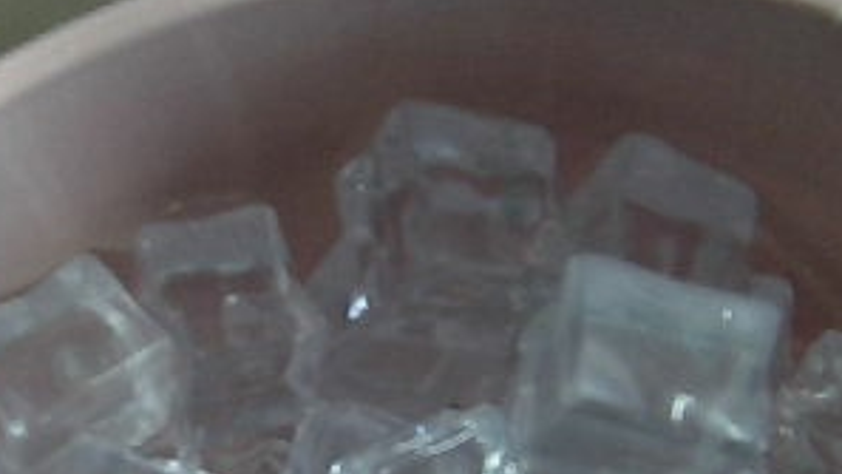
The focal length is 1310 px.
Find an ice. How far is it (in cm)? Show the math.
Pixel: (58, 361)
Edges: (25, 293), (100, 437)
Apparent span = sqrt((100 - 25)^2 + (437 - 293)^2) = 162 px
Actual span: about 2.1 cm
Distance = focal length * actual span / apparent span = 1310 * 2.1 / 162 = 17.0 cm
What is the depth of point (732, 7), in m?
0.124
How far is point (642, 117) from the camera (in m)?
0.155
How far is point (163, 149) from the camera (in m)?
0.152
